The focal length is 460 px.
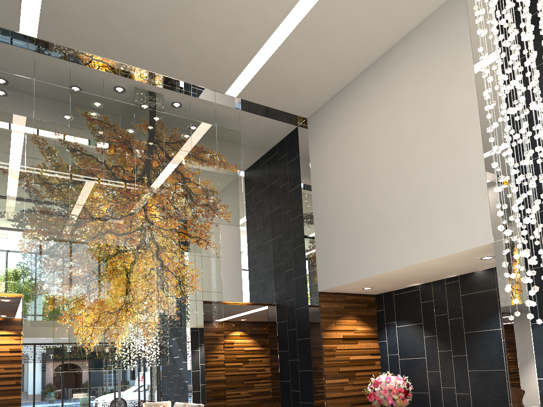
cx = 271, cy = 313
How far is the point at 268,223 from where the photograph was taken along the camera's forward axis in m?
9.06

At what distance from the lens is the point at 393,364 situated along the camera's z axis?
7994mm

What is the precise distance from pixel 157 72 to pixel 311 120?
2726 millimetres

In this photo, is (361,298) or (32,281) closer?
(32,281)

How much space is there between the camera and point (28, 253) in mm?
5937

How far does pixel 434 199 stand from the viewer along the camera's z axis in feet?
18.8

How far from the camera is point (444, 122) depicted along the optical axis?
18.5ft

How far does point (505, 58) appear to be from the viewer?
4972mm

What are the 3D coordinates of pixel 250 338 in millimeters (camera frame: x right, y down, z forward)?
(-556, 664, 11835)

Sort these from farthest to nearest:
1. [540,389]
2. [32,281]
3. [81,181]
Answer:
[81,181], [32,281], [540,389]

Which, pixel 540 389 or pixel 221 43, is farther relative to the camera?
pixel 221 43

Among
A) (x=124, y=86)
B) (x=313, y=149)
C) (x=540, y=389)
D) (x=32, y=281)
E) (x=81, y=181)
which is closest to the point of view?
(x=540, y=389)

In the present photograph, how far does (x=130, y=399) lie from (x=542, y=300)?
582 centimetres

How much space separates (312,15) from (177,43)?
1.82m

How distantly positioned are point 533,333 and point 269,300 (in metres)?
5.01

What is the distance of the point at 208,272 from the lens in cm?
723

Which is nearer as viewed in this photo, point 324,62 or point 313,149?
point 324,62

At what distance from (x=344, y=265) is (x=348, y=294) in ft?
3.25

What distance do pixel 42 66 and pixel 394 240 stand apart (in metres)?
5.53

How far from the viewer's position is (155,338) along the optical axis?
665 centimetres

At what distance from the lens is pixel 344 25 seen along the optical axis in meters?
5.96

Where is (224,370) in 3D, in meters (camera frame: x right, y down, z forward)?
(-1.18, 1.43, 11.35)

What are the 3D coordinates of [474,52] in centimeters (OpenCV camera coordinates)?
(235, -303, 530)
